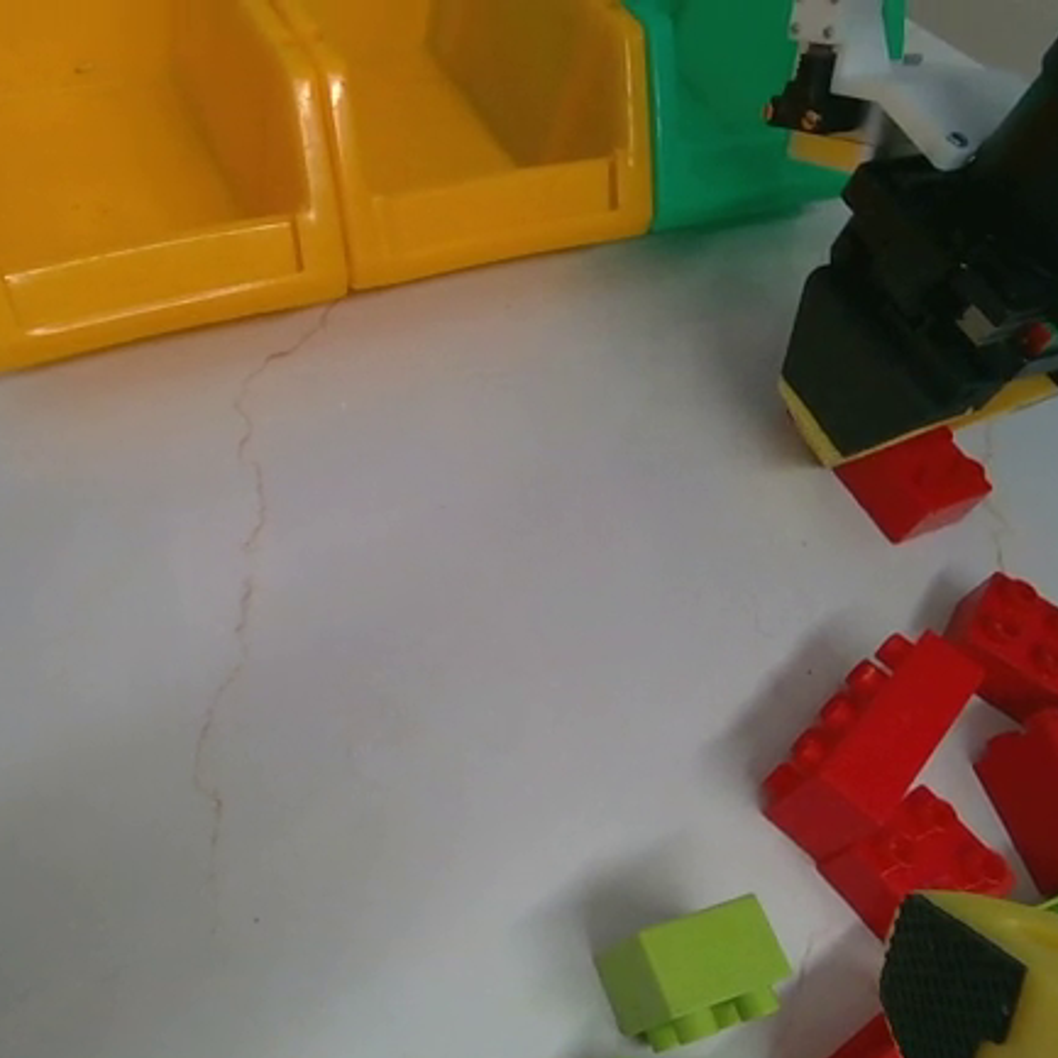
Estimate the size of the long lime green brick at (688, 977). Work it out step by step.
Actual span ≈ 4.2 cm
Edges: (611, 1006), (779, 945)
Span in the image = √((779 - 611)² + (1006 - 945)²) = 179 px
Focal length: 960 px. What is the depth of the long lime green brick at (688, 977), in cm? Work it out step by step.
Distance from the camera = focal length · actual span / span in the image = 960 · 4.2 / 179 = 22.5 cm
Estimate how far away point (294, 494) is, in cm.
30.4
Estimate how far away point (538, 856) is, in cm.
25.2
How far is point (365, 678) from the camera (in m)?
0.273
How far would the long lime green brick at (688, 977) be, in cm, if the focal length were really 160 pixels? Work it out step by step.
Distance from the camera = focal length · actual span / span in the image = 160 · 4.2 / 179 = 3.8 cm
